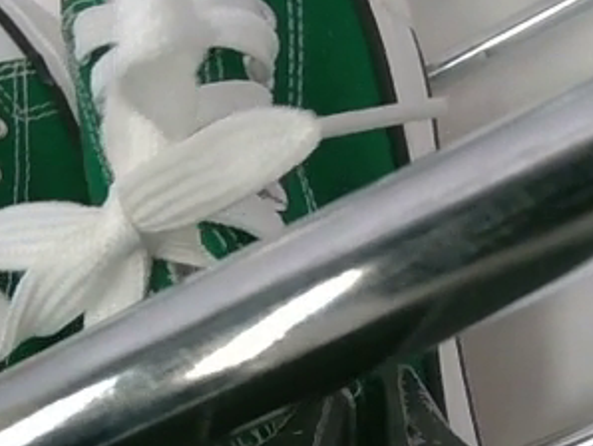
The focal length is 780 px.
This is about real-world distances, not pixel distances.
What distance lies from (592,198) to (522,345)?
133 millimetres

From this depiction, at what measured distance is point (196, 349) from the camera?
0.354 feet

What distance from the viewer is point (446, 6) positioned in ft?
0.865

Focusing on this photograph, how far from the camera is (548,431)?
0.207 m

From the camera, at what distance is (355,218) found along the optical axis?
0.103 meters

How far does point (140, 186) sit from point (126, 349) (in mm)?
37

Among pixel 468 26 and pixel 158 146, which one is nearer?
pixel 158 146

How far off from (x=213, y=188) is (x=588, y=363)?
0.128 m

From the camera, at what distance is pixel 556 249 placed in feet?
0.318

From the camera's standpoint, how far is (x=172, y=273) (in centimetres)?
14.5

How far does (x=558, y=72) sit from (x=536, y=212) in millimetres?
160

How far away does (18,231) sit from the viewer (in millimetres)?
152

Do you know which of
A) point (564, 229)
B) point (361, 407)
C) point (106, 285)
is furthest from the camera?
point (106, 285)

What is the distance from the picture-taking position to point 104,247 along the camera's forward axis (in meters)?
0.142

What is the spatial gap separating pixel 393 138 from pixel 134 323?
7.2cm

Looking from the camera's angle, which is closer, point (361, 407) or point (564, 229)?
point (564, 229)

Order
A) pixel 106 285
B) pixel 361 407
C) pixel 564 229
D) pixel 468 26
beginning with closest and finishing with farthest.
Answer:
pixel 564 229 < pixel 361 407 < pixel 106 285 < pixel 468 26

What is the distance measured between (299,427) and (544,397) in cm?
12.4

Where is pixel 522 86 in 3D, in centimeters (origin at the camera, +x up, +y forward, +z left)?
(4.3, 24.4, -7.1)

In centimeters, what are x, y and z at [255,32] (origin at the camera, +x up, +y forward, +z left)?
(4.1, 17.3, 0.8)

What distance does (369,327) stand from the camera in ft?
0.338

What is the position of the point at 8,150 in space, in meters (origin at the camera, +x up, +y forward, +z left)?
(0.019, 0.219, 0.076)
